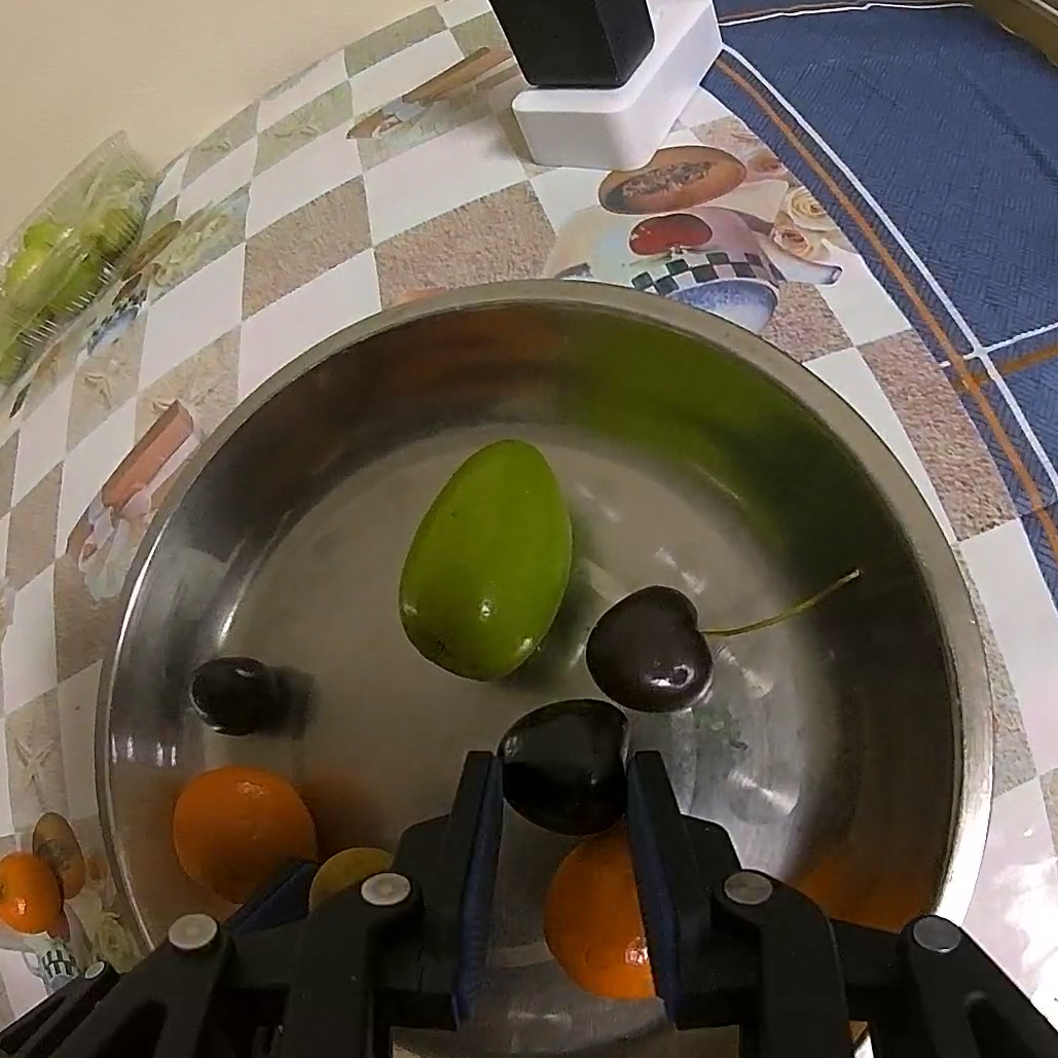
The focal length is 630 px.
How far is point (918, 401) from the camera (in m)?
0.144
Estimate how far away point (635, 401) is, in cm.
15.4
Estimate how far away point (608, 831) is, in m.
0.128
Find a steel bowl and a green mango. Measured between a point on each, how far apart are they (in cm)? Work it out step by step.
Steel bowl: at (710, 470), depth: about 15.0 cm
Green mango: at (487, 563), depth: about 13.2 cm
Gap in the image plane: about 5.8 cm
Depth gap = 15.0 - 13.2 = 1.8 cm
Total distance = sqrt(gap in the image plane^2 + depth gap^2) = sqrt(5.8^2 + 1.8^2) = 6.1 cm
